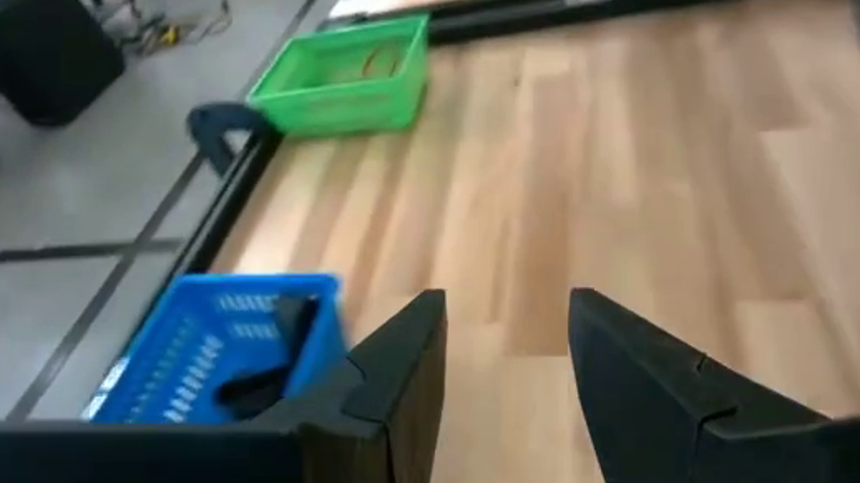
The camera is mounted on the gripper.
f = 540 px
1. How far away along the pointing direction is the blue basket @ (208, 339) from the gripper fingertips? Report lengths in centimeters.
19 cm.
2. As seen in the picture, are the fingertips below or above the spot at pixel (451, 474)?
Above.
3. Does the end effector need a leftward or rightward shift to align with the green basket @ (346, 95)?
Left.
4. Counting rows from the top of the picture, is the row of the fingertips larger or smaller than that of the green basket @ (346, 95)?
Larger.
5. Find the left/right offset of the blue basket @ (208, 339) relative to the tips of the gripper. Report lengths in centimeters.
Left 17 cm.
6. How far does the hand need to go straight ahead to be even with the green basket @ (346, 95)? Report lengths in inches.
15 in.
